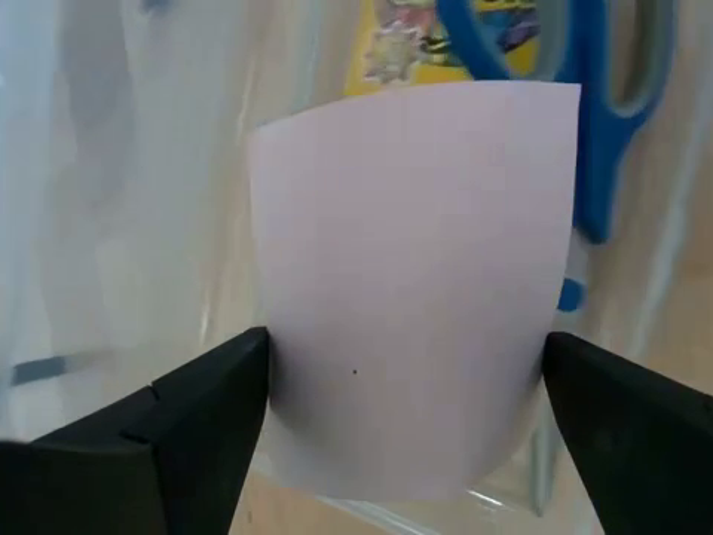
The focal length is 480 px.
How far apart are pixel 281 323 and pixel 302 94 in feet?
0.465

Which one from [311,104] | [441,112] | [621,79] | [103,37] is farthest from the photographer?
[103,37]

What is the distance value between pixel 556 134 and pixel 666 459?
0.060 metres

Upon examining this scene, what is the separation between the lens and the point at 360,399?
3.69 inches

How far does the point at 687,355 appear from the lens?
0.153 m

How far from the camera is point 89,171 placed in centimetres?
26.9

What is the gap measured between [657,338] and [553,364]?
0.081 m

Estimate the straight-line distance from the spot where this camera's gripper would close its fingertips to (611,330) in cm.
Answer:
9.2

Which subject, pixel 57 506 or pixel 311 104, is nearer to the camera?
pixel 57 506

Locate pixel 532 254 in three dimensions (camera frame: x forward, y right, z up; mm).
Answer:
(94, 35, 2)

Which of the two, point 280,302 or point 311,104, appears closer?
point 280,302

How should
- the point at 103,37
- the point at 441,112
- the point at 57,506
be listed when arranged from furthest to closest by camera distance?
the point at 103,37
the point at 441,112
the point at 57,506

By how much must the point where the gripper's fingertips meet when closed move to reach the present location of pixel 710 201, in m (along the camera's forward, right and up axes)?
(0.041, 0.101, 0.041)

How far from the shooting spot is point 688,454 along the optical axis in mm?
64

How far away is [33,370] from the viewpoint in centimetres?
29.1

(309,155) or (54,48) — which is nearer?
(309,155)

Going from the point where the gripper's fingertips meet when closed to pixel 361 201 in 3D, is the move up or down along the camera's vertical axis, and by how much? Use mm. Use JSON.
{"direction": "up", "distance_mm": 32}

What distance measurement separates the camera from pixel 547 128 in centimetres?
9.2

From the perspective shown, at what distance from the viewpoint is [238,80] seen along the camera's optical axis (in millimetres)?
227

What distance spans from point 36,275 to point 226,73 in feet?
0.567

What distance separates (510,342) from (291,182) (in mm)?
54

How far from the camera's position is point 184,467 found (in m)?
0.067

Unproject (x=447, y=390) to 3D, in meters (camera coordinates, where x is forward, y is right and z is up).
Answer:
(0.092, 0.018, -0.024)

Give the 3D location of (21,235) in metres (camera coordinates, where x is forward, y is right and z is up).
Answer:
(0.295, -0.204, 0.019)

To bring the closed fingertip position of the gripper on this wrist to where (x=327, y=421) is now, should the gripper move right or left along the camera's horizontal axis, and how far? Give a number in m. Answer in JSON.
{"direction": "left", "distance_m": 0.018}

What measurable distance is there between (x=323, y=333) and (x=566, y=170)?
0.059m

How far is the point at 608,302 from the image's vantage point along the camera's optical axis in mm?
162
